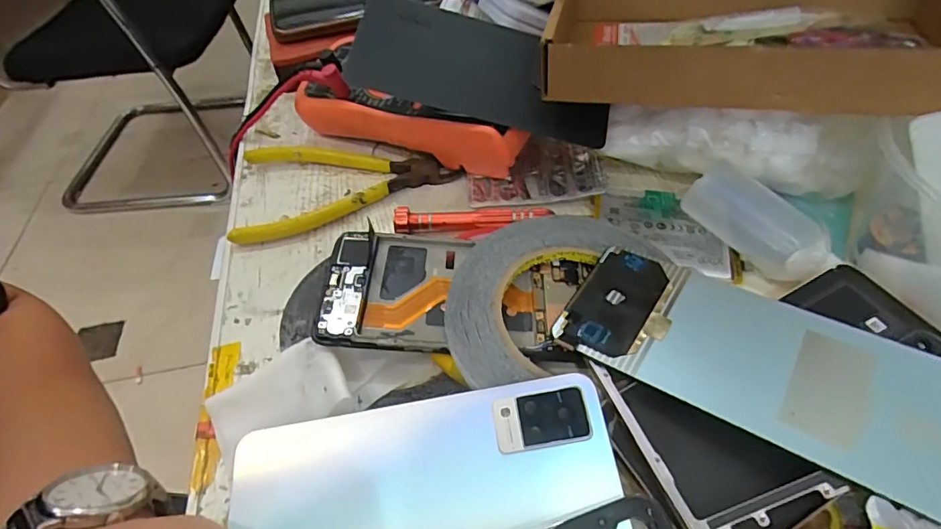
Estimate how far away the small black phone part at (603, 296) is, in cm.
24.1
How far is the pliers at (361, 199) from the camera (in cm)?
34.8
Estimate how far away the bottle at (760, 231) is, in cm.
27.8
